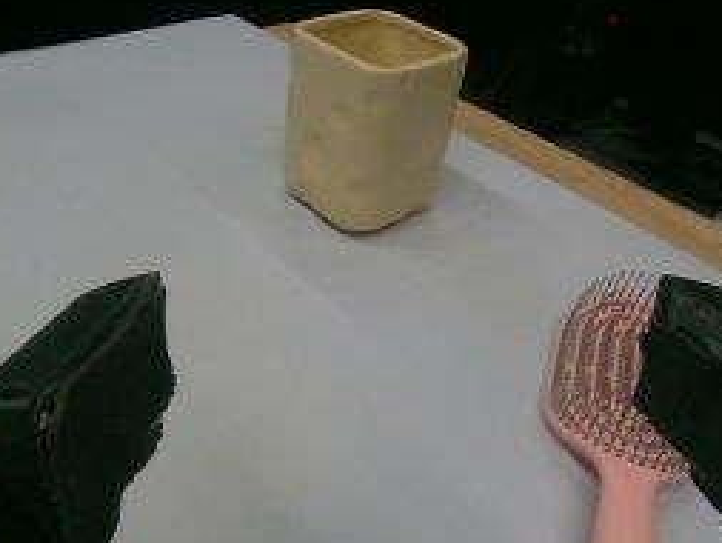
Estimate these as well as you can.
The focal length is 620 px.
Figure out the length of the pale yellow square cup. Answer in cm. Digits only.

14.1

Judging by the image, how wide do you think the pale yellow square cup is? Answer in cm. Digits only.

9.6

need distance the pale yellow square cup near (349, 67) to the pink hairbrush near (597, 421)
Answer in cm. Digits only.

21.4

